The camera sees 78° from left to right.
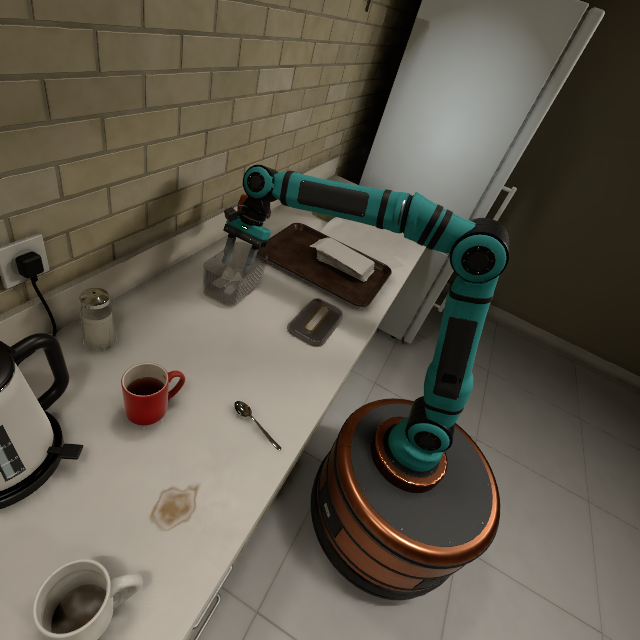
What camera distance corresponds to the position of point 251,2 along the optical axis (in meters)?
0.934

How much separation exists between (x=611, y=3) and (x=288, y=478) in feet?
9.004

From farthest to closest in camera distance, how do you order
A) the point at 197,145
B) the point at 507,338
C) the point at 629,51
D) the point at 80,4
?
the point at 507,338
the point at 629,51
the point at 197,145
the point at 80,4

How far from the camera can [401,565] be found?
3.891 ft

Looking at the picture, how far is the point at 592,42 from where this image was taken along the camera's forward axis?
204.9cm

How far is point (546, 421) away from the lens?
7.679 ft

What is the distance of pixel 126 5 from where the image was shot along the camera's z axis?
26.49 inches

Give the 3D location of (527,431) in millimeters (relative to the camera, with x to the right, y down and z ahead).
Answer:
(1175, 632, 2237)

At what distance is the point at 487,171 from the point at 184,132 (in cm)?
140.5

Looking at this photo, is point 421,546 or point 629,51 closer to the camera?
point 421,546

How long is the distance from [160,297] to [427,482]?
0.976m

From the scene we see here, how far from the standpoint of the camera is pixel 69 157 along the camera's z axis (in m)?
0.713

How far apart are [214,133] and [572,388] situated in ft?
8.910

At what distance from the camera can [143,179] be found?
896 millimetres

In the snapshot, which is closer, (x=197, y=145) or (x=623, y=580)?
(x=197, y=145)

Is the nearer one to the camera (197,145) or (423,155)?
(197,145)

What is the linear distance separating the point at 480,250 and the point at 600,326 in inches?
98.41

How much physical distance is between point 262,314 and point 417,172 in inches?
50.38

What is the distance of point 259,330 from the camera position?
1026mm

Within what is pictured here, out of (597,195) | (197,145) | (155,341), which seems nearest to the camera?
(155,341)

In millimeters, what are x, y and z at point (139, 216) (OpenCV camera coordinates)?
(-430, -246, 940)

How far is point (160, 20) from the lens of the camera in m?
0.743

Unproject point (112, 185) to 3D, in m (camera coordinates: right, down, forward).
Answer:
(-0.436, -0.282, 0.829)
